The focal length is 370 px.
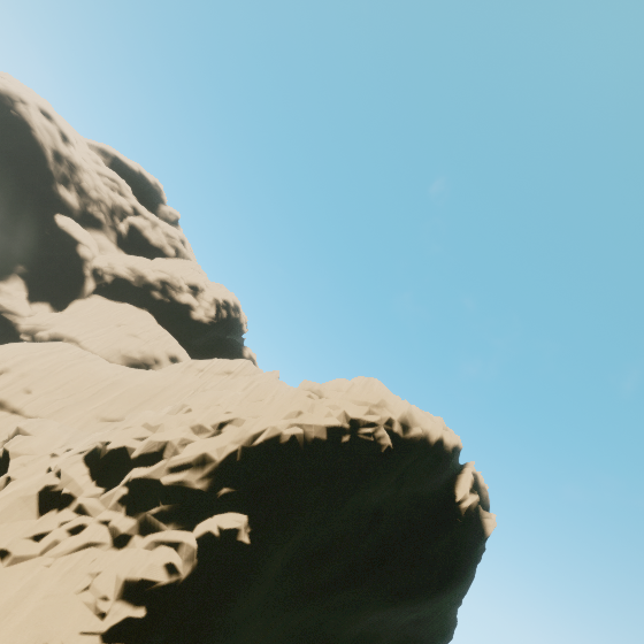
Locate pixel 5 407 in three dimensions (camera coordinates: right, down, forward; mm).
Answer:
(-22057, 6008, 27048)

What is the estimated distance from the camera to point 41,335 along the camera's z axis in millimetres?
70676

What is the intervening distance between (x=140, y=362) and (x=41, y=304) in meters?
23.0

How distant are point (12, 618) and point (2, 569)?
277cm

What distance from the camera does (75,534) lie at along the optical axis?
56.0 ft

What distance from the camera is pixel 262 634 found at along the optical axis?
17.3m

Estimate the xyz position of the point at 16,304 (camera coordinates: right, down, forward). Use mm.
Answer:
(-57370, -3329, 72601)

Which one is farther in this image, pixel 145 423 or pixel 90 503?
pixel 145 423

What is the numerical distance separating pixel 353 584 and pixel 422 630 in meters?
7.86

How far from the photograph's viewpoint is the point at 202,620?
1499 cm

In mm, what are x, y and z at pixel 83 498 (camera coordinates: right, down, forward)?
(-11124, 8292, 18005)

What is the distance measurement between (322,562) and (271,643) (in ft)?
15.3

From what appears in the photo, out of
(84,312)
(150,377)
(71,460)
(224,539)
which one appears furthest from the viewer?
(84,312)

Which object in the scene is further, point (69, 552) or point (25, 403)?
point (25, 403)

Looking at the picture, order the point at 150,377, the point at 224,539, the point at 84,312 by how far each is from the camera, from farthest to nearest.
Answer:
1. the point at 84,312
2. the point at 150,377
3. the point at 224,539

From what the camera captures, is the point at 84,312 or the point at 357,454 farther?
the point at 84,312

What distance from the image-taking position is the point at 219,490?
1664cm

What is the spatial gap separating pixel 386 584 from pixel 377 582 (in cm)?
49

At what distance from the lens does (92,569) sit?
15.3 m

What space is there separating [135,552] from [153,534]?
854 millimetres

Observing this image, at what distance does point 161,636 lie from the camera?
1411 cm

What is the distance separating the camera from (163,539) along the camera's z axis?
15905 millimetres

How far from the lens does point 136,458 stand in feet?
61.5
